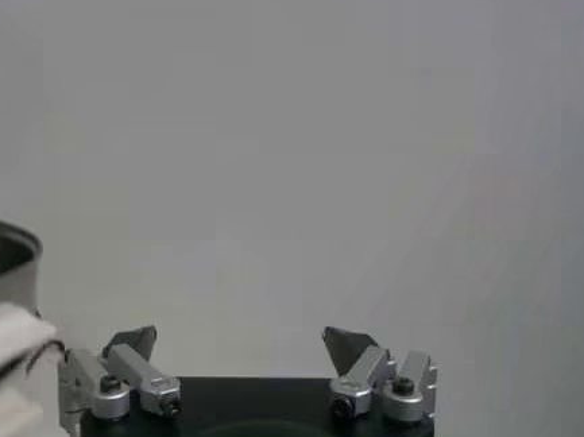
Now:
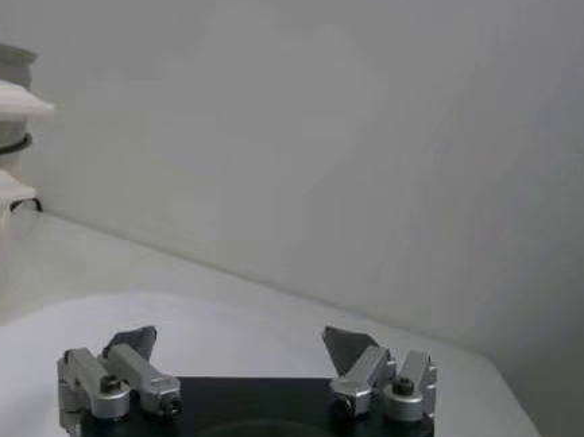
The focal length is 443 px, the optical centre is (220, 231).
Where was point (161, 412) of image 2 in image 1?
on the gripper
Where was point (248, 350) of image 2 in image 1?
out of view
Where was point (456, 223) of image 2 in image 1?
[501, 344]
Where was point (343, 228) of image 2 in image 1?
hidden
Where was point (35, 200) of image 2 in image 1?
[59, 341]
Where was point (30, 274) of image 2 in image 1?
out of view
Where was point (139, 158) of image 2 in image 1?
[157, 295]
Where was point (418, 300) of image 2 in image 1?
[472, 428]
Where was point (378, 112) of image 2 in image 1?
[396, 235]
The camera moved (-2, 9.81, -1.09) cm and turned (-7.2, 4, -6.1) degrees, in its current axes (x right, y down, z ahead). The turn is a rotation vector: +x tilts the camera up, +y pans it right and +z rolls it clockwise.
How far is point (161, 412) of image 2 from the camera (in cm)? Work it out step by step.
Match in image 1: it moves with the camera, so can't triangulate
Estimated depth ≈ 14.1 cm
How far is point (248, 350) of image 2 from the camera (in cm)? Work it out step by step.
Match in image 1: out of view, so can't triangulate
Estimated depth ≈ 41.0 cm
